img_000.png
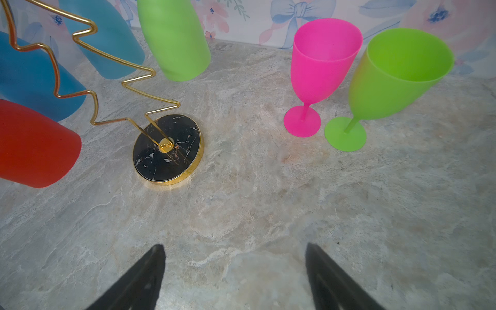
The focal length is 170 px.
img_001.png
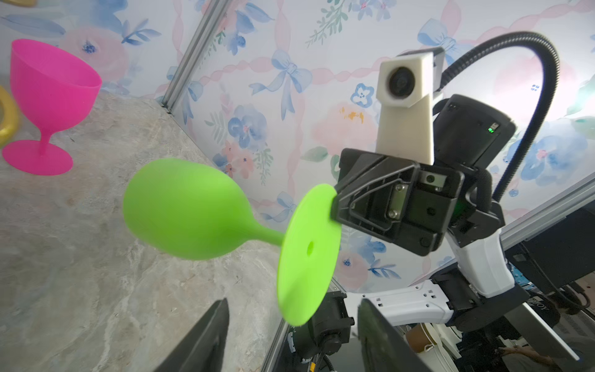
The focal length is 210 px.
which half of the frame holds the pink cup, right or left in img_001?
left
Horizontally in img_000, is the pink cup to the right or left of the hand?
right
